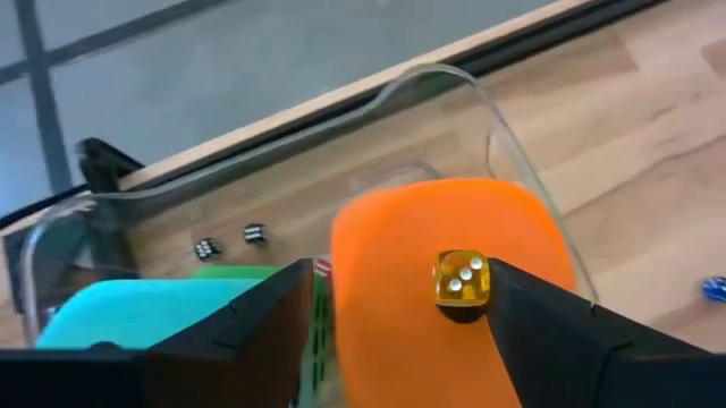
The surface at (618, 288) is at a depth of 27.0 centimetres.
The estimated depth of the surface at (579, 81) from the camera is 31.3 centimetres.
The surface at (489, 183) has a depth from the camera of 12.9 centimetres.
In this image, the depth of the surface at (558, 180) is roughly 29.2 centimetres.
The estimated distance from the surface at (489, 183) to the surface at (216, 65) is 140.7 centimetres.
